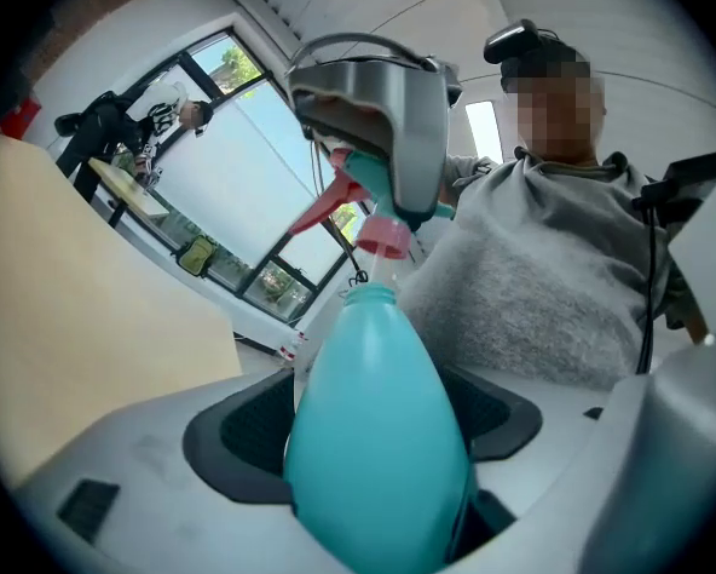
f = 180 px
Query: what is distance between the surface at [307, 298] and the surface at [279, 172]
Result: 1.82m.
Query: How far away does the surface at [299, 306] sit from the point where this was shot?
Result: 2.79m.
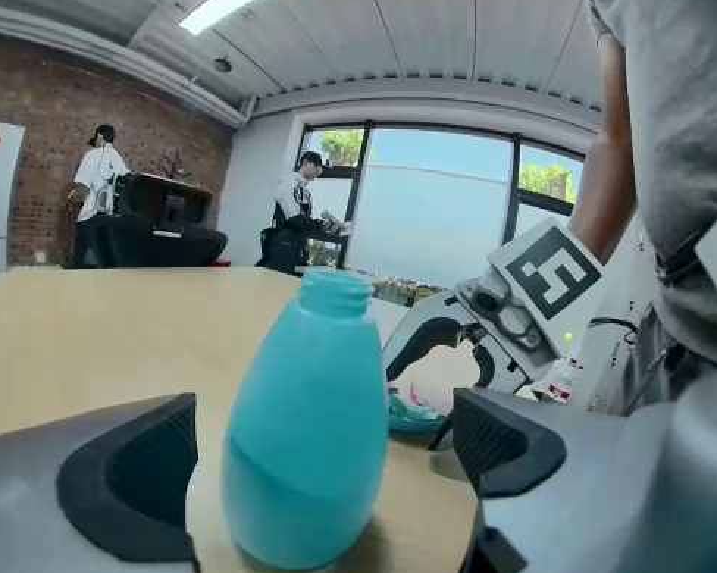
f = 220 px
Query: what is distance between the surface at [326, 124] and the surface at [338, 204]
Result: 1.16m.
Query: How far away does the surface at [463, 128] sit from the point where this was shot?
Result: 2.06m.
